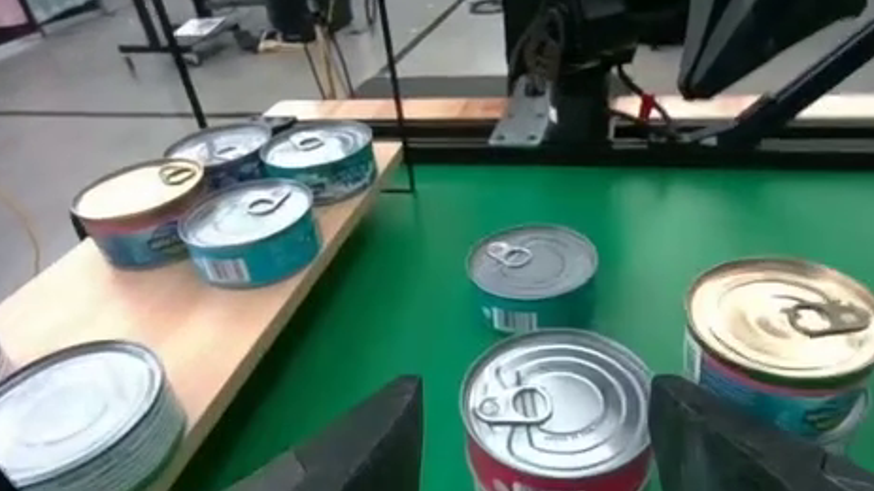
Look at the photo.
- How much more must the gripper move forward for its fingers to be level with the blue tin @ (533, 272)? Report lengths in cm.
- Something like 27.7 centimetres.
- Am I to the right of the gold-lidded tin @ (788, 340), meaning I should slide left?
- No
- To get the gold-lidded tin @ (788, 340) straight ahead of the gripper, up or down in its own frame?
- Move down.
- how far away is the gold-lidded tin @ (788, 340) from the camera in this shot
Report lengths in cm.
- 26.4 centimetres.
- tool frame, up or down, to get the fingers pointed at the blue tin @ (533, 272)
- The gripper should go down.
